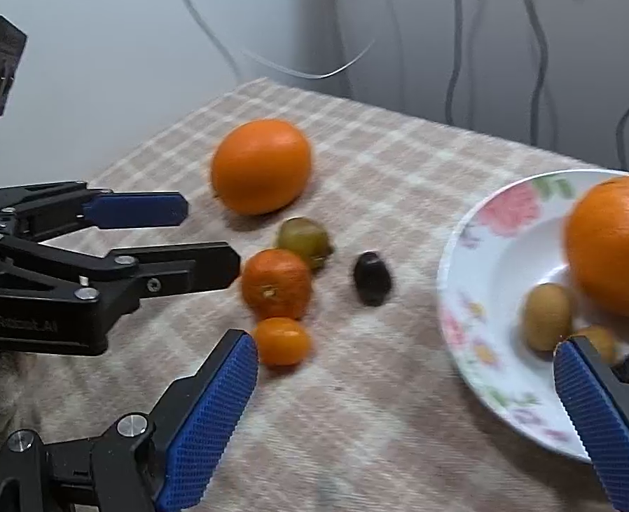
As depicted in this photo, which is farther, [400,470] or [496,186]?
[496,186]

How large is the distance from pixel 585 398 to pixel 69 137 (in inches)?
19.16

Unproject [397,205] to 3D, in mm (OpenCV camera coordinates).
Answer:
(56, -35, 288)

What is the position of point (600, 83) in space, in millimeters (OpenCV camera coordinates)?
(307, -189, 369)

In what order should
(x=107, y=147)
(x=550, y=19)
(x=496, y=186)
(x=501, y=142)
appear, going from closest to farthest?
(x=496, y=186)
(x=501, y=142)
(x=550, y=19)
(x=107, y=147)

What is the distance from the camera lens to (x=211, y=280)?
171 millimetres

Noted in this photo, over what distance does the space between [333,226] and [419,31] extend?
1.211 feet

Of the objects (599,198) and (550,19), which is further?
(550,19)

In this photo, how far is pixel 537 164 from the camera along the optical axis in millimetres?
285

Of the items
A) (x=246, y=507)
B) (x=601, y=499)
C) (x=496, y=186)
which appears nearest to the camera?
(x=601, y=499)

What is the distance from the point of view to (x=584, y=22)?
0.34 metres

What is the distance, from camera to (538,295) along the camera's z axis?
0.572ft

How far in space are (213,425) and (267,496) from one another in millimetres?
99

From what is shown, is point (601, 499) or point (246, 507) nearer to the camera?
point (601, 499)

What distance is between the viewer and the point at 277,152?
28.4cm

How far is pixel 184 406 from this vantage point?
0.292ft

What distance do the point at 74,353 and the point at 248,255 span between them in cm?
17.7

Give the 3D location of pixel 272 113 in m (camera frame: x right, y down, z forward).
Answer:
(-0.047, -0.147, 0.437)

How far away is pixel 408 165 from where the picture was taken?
0.32 m

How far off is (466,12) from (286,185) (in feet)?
1.13

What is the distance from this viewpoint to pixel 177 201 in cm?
23.2

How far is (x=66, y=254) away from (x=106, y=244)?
20.8 cm

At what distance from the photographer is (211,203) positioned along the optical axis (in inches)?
13.42
